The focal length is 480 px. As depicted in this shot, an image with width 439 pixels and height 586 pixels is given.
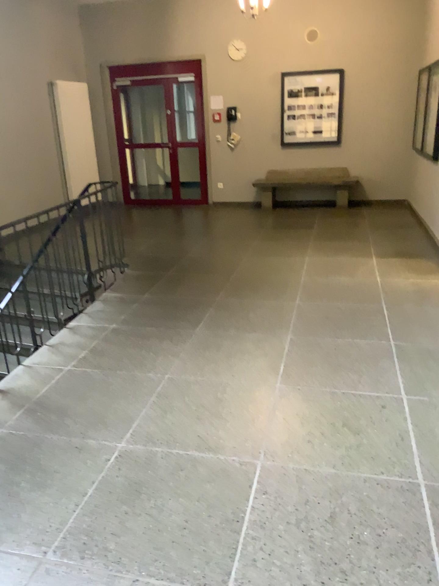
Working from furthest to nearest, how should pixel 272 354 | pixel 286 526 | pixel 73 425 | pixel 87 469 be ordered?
pixel 272 354 > pixel 73 425 > pixel 87 469 > pixel 286 526

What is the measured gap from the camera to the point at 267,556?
175 centimetres

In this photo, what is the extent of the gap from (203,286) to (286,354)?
1.48 meters

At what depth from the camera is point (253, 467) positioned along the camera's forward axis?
2.17 meters

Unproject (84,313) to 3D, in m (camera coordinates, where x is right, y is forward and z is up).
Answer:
(-1.10, 3.99, -0.22)

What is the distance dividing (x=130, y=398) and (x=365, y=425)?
129 cm

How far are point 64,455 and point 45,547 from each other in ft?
1.72

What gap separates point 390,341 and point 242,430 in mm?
1380

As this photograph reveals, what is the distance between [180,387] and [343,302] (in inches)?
67.7

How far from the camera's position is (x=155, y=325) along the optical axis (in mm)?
3707

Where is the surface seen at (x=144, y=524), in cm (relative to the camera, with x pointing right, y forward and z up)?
(-29, 189, -93)

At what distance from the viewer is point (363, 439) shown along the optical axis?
2314 mm

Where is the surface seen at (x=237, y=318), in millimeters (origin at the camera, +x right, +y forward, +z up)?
(149, 3762, -245)

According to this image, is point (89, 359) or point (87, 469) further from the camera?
point (89, 359)

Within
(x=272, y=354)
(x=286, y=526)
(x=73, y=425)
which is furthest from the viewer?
(x=272, y=354)

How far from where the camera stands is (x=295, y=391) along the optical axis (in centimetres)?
275

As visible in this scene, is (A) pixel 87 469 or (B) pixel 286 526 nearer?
(B) pixel 286 526

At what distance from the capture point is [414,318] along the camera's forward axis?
11.8 feet

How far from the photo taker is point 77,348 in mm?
3396

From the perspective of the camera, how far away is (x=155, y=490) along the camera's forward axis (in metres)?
2.06

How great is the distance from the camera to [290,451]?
226 cm

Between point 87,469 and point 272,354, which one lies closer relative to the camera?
point 87,469

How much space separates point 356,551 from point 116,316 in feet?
8.64
